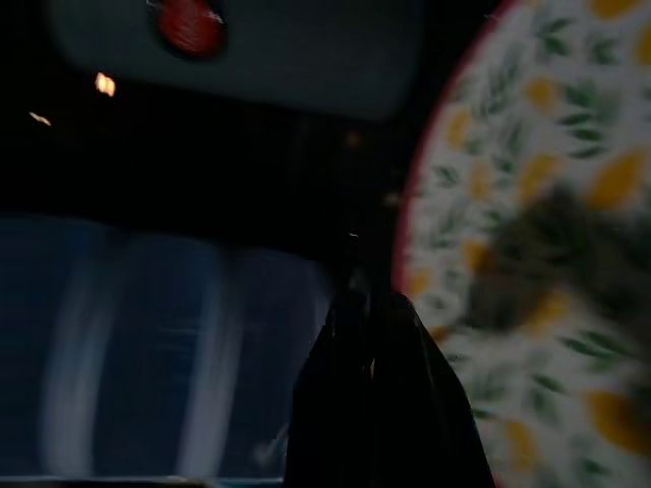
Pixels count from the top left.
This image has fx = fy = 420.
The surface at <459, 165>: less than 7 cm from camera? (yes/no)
No.
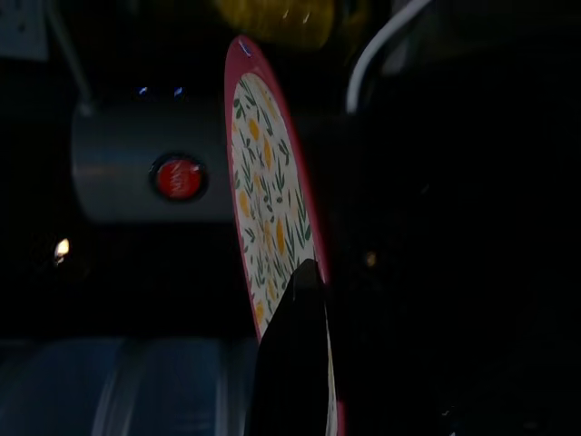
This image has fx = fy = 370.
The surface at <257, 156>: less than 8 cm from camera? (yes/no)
No.
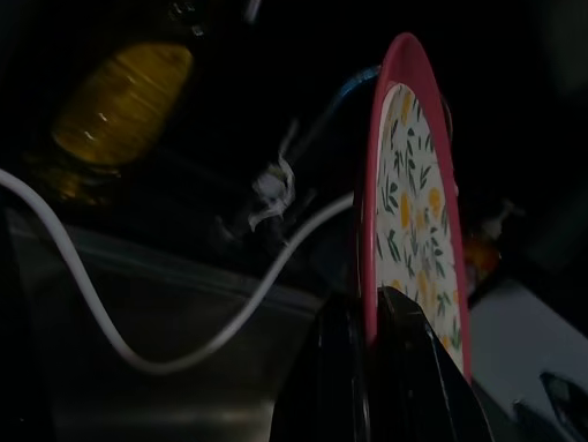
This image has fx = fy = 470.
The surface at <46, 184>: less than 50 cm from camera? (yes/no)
Yes.
